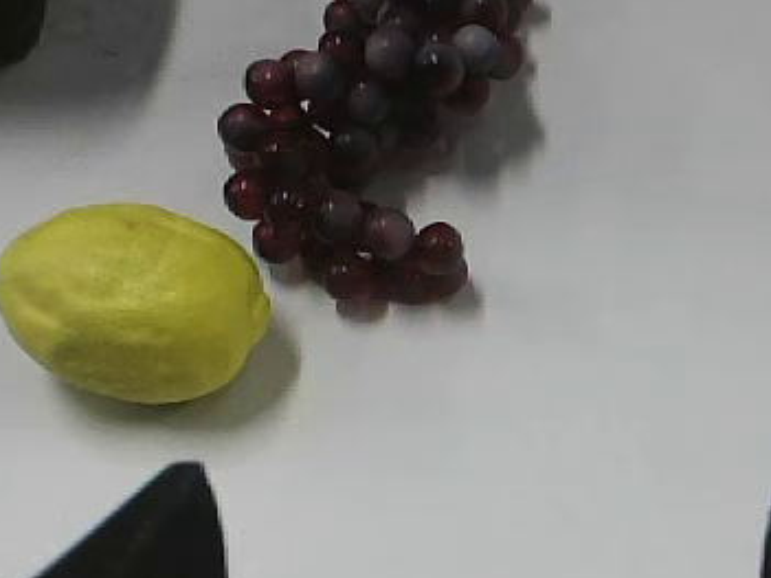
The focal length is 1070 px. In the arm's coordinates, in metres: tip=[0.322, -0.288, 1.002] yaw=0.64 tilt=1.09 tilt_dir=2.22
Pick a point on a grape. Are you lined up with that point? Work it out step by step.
Grape: pixel (381, 80)
Spot straight below the gripper: below the picture
Error right in the picture ≈ -0.044 m
Error up in the picture ≈ 0.263 m
Picture right, in the arm's axes = (cos(yaw), sin(yaw)) = (cos(0.64), sin(0.64)) = (0.802, 0.597)
Picture up, in the arm's axes = (-sin(yaw), cos(yaw)) = (-0.597, 0.802)
Move = error right × picture right + error up × picture up = -0.044 × (0.802, 0.597) + 0.263 × (-0.597, 0.802) = (-0.192, 0.185) m
Target = tip + move = (0.322, -0.288) + (-0.192, 0.185) = (0.130, -0.103) m
Length of the move = √((-0.192)² + 0.185²) = 0.267 m
Lined up (within 0.02 m)? 0.267 ≥ 0.02, so no
